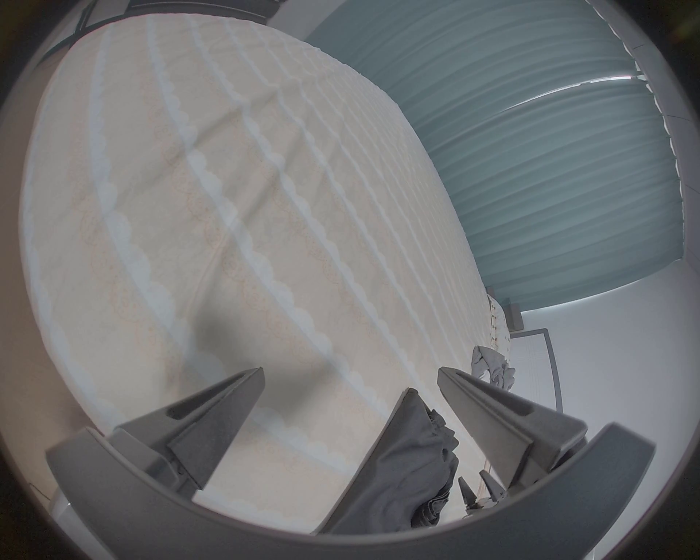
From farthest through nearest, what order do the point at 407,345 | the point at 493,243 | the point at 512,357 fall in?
the point at 493,243 → the point at 512,357 → the point at 407,345

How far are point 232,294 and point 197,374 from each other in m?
0.058

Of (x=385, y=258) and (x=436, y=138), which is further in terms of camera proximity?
(x=436, y=138)

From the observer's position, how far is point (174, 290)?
9.2cm

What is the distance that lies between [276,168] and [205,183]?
0.246ft

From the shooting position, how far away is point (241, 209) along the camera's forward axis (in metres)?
0.136

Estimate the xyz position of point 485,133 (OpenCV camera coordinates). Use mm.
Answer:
(953, -1022, 927)

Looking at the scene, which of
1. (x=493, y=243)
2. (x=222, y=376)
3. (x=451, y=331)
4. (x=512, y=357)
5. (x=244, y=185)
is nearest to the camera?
(x=222, y=376)

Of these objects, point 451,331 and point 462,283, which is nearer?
point 451,331

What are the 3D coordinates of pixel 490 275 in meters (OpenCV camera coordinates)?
(1.272, -0.047, 1.453)

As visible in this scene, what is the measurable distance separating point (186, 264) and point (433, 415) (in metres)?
0.368

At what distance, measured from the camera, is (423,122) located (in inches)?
43.18

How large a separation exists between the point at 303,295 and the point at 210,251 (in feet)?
0.272

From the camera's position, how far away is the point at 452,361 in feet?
1.283

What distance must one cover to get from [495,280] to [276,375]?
192.3cm

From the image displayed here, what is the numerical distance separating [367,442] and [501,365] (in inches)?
26.51

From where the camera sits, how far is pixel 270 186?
161mm

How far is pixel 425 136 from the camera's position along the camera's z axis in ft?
3.792

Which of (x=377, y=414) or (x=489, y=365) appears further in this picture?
(x=489, y=365)

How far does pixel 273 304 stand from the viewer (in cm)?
14.1

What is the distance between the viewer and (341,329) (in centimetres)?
18.4

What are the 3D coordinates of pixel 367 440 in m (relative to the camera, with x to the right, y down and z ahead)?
(0.020, 0.176, 0.169)

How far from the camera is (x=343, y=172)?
251mm
